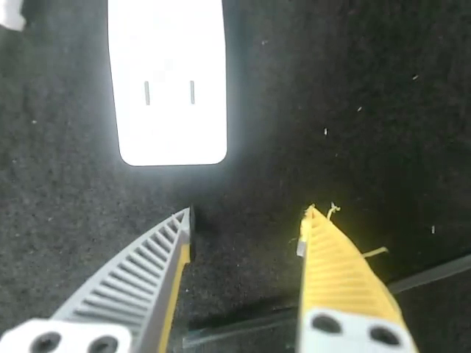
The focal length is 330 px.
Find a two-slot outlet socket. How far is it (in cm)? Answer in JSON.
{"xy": [171, 81], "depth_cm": 9.8}
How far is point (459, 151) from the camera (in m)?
0.121
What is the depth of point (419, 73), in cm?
11.4
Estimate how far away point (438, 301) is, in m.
0.136
